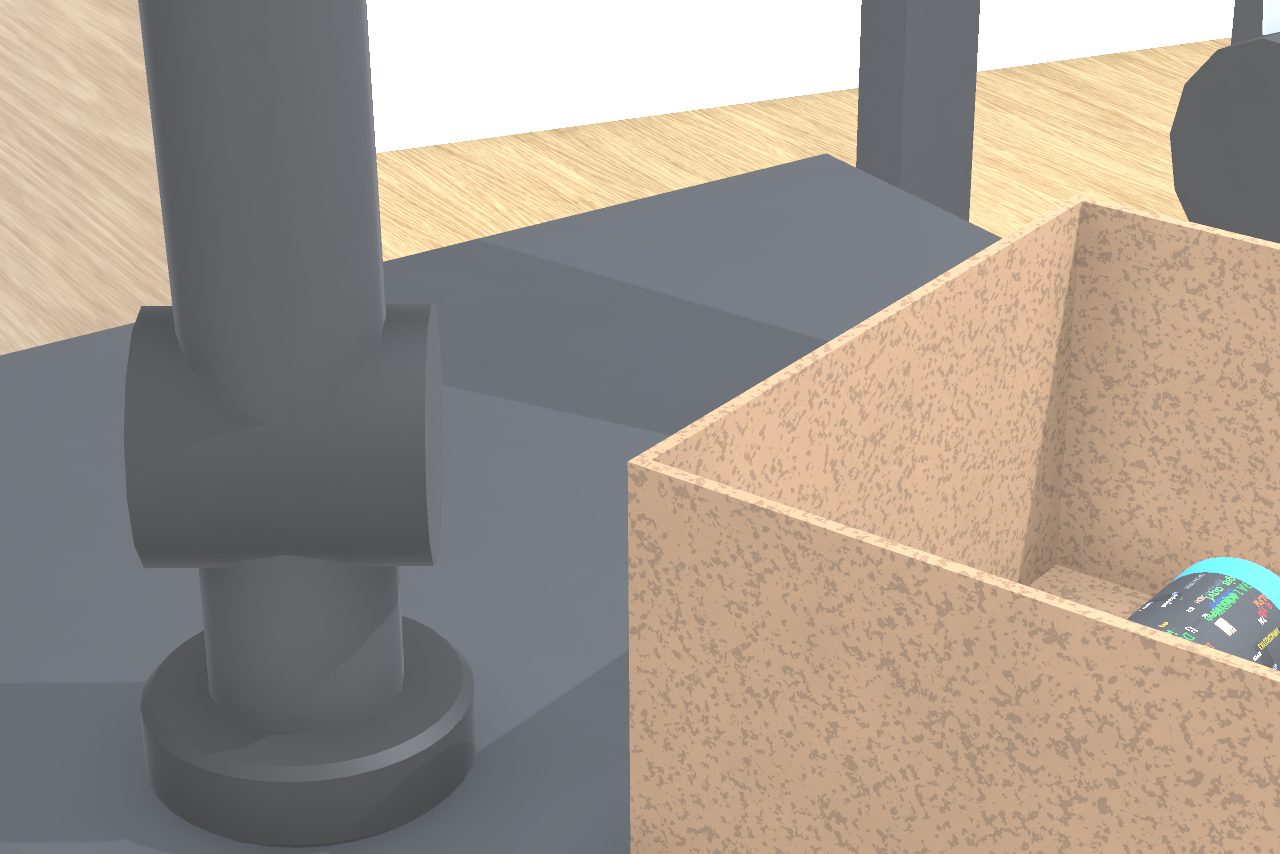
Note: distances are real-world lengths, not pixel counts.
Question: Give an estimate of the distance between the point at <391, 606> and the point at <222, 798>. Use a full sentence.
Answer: distance from the point at <391, 606> to the point at <222, 798> is roughly 9.2 cm

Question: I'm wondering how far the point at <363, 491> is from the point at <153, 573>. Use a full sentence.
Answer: A straight line from the point at <153, 573> to the point at <363, 491> would be 26.5 cm long.

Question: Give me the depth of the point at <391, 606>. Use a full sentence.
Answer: Measured from the camera, the point at <391, 606> is 101.1 cm away.

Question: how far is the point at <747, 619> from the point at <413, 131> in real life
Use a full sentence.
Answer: The point at <747, 619> lies at a distance from the point at <413, 131> of about 273.3 cm.

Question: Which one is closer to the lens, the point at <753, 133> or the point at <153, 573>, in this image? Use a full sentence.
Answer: Of the point at <753, 133> and the point at <153, 573>, the lower depth value goes to the point at <153, 573>.

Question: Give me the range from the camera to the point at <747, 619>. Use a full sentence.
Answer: The z-distance from the camera to the point at <747, 619> is 89.5 cm.

